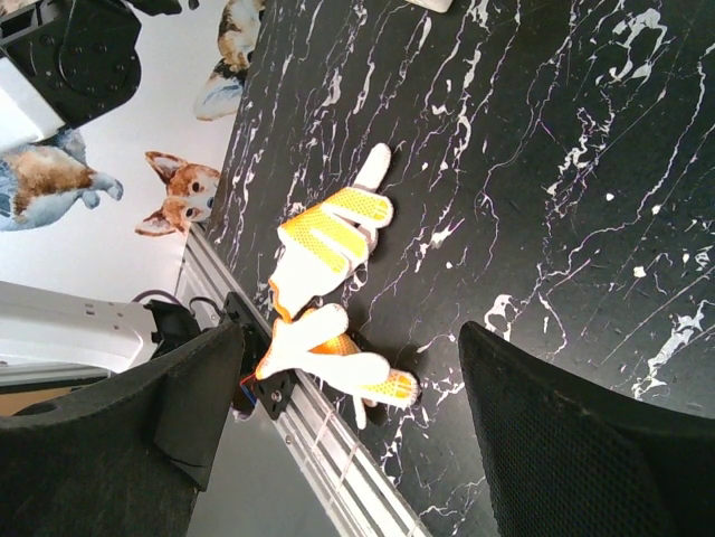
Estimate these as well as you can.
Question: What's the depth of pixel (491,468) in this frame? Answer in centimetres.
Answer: approx. 11.5 centimetres

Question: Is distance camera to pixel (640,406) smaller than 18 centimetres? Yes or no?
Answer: yes

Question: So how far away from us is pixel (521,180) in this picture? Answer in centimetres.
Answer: approx. 31.0 centimetres

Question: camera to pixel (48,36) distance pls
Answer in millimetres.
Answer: approx. 254 millimetres

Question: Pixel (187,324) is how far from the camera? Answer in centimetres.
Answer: approx. 50.7 centimetres

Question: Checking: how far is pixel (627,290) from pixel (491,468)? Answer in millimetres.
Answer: approx. 191 millimetres

